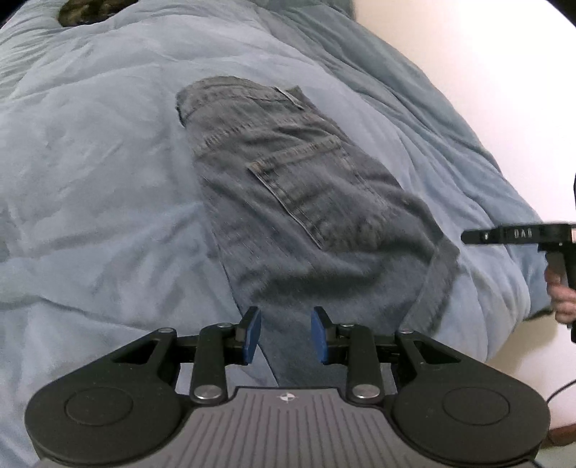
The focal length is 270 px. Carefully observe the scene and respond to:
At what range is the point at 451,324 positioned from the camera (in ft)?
0.775

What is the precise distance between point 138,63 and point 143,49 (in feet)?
0.188

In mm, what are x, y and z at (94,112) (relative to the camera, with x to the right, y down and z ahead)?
(-219, -150, 214)

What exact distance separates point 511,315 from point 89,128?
2.083ft

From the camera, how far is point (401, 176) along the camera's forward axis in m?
0.356

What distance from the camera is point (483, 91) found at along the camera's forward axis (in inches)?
23.47

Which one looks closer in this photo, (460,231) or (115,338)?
(115,338)

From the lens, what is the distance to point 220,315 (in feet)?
0.617

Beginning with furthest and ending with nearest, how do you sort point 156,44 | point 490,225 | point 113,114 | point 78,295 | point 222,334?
1. point 490,225
2. point 156,44
3. point 113,114
4. point 78,295
5. point 222,334

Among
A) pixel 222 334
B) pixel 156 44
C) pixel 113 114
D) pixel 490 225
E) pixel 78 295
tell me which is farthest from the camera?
pixel 490 225

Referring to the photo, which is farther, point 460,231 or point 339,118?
point 460,231

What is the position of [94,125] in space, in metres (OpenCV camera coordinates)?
(-0.207, -0.128, 0.208)

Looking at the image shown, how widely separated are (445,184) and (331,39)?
2.273 feet

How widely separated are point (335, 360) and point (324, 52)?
3.054ft

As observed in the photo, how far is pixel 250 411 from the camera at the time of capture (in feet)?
0.169

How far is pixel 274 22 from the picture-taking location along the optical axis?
0.696 m

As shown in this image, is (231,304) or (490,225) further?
(490,225)

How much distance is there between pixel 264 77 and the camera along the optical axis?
0.316 meters

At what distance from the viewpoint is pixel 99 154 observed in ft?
0.649

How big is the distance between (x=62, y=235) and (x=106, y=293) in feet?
0.216

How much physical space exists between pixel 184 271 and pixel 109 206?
89 mm

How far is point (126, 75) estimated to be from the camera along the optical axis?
0.849ft

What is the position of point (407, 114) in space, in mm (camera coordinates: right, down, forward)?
(331, -362, 622)
